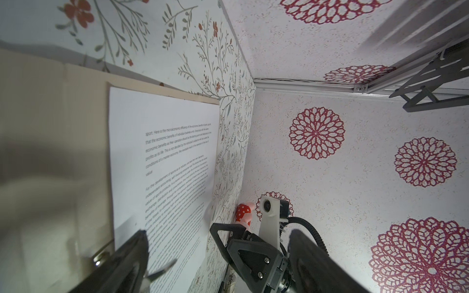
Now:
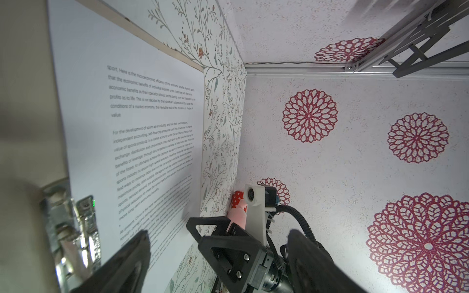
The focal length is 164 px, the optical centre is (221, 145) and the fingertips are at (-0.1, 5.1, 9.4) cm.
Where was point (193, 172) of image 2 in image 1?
[205, 199]
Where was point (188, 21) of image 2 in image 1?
[209, 63]
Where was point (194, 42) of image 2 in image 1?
[213, 80]
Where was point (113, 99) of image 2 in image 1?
[148, 160]
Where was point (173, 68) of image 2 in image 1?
[194, 111]
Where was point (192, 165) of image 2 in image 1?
[205, 193]
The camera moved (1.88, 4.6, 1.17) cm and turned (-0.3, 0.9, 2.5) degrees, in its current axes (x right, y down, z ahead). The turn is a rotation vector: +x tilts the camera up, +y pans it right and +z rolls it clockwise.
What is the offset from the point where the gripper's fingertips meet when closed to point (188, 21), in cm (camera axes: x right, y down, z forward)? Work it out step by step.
Same point in image 1: (209, 63)
Lens distortion: small
Without the rotation = (209, 63) rotated by (0.3, -0.9, -2.5) degrees = (203, 62)
Disparity in y = 62 − 21 = 41 px
Pixels from centre = 62 − 145 = -83 px
Depth = (focal length × move down − pixels from centre × move ahead) ÷ disparity = (164 × 4.6 − (-83) × 1.17) ÷ 41 = (754.4 − (-97.11)) ÷ 41 = 851.51 ÷ 41 = 20.8 cm
Right of the camera ≈ -4.1 cm
Down from the camera ≈ -14.7 cm
From the fingertips = (right, down, depth) − fingertips = (-4.1, -14.7, 20.8) − (-0.1, 5.1, 9.4) = (-4.0, -19.8, 11.4) cm
Between the fingers? no
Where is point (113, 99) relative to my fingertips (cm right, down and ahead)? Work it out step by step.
Same point in image 1: (148, 160)
Lens distortion: small
Without the rotation = (148, 160) rotated by (0.3, -0.9, -2.5) degrees = (146, 162)
Disparity in y = 162 − 99 = 63 px
Pixels from centre = 162 − 145 = 17 px
Depth = (focal length × move down − pixels from centre × move ahead) ÷ disparity = (164 × 4.6 − 17 × 1.17) ÷ 63 = (754.4 − 19.89) ÷ 63 = 734.51 ÷ 63 = 11.7 cm
Right of the camera ≈ -7.7 cm
Down from the camera ≈ -3.0 cm
From the fingertips = (right, down, depth) − fingertips = (-7.7, -3.0, 11.7) − (-0.1, 5.1, 9.4) = (-7.6, -8.1, 2.3) cm
Between the fingers? no
